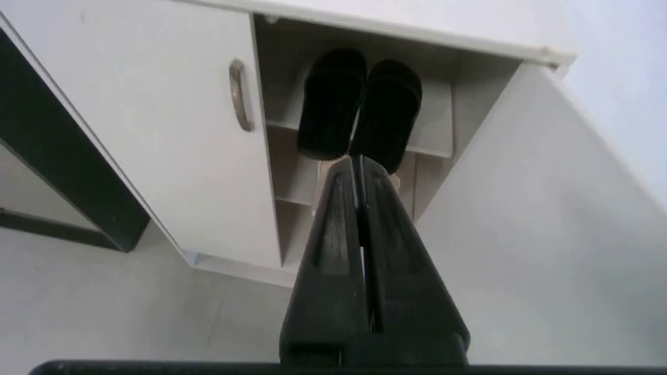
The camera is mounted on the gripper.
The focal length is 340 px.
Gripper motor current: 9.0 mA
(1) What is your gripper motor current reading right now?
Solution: 9.0 mA.
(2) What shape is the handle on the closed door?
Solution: It's a slim, curved bar, bowed like a shallow arc.
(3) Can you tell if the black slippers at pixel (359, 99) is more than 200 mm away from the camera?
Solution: yes
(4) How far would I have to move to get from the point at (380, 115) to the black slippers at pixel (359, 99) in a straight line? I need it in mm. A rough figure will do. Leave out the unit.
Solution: 46
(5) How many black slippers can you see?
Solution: Two.
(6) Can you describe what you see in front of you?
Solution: I'm looking down at a white cabinet with one door closed and the other standing open. A pair of black slippers sits on a shelf inside, with something pale partly hidden below them. My dark gripper reaches up from the bottom of the view, and the floor around the cabinet is light grey.
